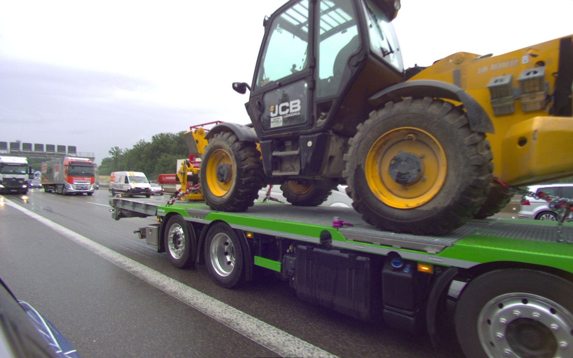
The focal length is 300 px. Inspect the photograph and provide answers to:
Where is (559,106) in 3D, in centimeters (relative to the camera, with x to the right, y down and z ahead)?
(231, -58, 248)

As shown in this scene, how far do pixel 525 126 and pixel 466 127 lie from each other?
16.0 inches

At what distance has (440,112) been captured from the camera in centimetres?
244

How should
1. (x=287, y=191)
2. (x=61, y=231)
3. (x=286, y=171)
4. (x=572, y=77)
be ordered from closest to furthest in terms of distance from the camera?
1. (x=572, y=77)
2. (x=286, y=171)
3. (x=287, y=191)
4. (x=61, y=231)

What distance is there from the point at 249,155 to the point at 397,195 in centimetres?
194

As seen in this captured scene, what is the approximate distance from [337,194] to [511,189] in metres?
1.43

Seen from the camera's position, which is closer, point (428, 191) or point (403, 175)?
point (428, 191)

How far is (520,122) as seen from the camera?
7.79 feet

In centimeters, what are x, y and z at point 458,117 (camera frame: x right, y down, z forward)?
(150, -50, 253)

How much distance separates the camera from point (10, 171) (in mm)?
31176

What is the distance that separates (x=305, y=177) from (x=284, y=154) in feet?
1.24

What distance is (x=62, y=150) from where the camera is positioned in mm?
65545

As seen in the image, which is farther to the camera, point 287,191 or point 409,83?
point 287,191

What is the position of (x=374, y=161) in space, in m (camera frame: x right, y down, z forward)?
(0.90, -0.16, 2.88)

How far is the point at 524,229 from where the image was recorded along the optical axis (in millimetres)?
2579

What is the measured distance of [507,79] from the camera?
2588 millimetres

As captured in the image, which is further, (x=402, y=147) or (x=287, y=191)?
(x=287, y=191)

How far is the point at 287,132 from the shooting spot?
347 centimetres

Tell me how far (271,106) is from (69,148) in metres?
78.7

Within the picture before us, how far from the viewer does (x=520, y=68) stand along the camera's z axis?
2.66 metres

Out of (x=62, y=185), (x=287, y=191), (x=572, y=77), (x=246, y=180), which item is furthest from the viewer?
(x=62, y=185)

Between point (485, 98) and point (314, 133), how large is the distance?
1.62 meters

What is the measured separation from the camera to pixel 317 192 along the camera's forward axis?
227 inches
